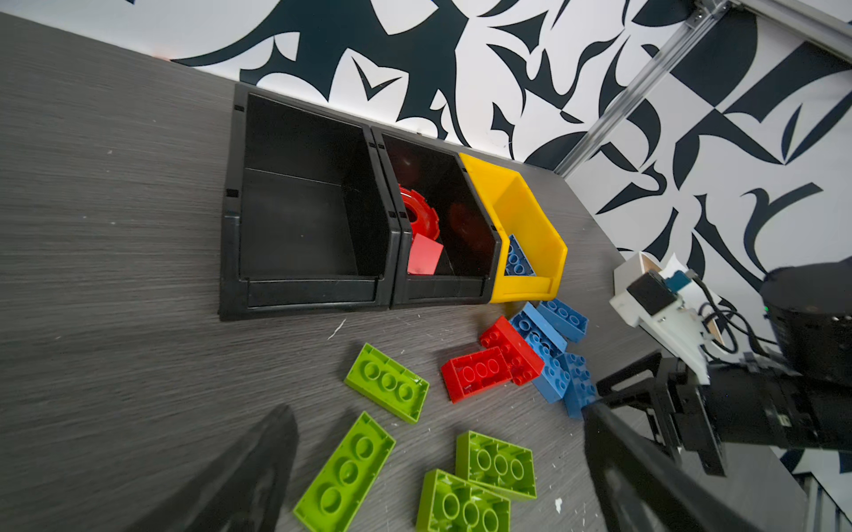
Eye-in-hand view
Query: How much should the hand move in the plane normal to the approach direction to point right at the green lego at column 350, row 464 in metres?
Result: Shift 0.06 metres left and 0.12 metres down.
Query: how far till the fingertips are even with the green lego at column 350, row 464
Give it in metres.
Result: About 0.06 metres, forward only.
